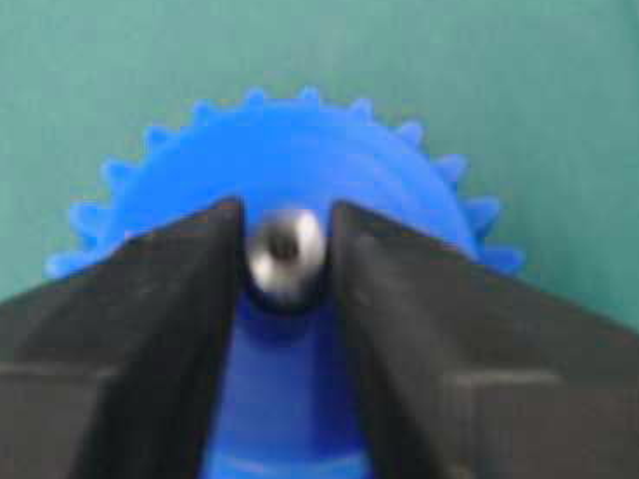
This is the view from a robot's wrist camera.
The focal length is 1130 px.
Question: Distance of the shaft at <286, 251> from the lens? No need to be exact.
Answer: 165 millimetres

Question: Give me the range from the camera to the spot at <638, 301>. No need to be exact.
Answer: 217 millimetres

Question: At what distance from the camera does the spot at <383, 182> appear? No need to be exact.
Answer: 178 millimetres

Question: What depth does the camera see the spot at <321, 2> at? No need to be exact.
Answer: 237 millimetres

Question: So is the spot at <265, 457> further from the camera than 78 millimetres, would you say? Reply YES or NO.
Answer: YES

